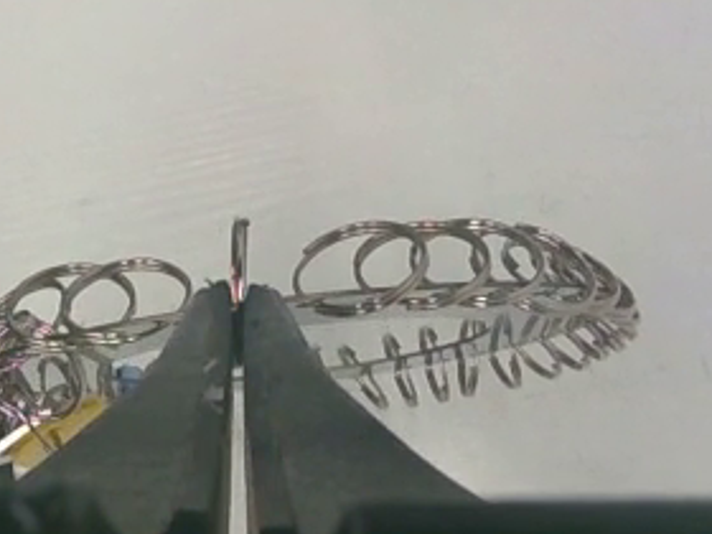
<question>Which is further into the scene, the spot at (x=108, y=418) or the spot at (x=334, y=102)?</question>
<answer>The spot at (x=334, y=102).</answer>
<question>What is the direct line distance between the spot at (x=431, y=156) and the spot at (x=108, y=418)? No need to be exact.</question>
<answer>Roughly 33 centimetres.</answer>
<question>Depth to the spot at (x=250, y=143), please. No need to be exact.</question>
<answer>Roughly 41 centimetres.</answer>
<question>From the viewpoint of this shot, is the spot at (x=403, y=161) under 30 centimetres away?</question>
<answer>No.</answer>
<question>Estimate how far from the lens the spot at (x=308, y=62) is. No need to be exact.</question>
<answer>Roughly 42 centimetres.</answer>
